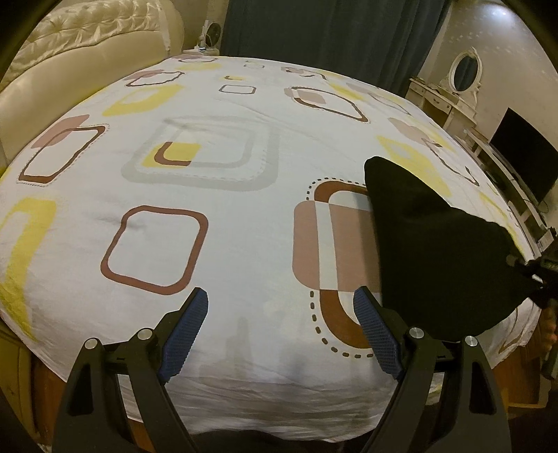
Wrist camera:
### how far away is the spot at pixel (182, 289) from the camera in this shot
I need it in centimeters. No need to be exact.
17

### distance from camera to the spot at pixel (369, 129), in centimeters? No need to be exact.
50

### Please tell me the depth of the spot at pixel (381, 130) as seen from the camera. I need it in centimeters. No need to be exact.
52

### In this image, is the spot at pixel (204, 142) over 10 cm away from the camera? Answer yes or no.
yes

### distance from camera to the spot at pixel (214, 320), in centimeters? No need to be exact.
16

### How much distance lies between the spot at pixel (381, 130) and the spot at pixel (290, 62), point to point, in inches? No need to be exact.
99

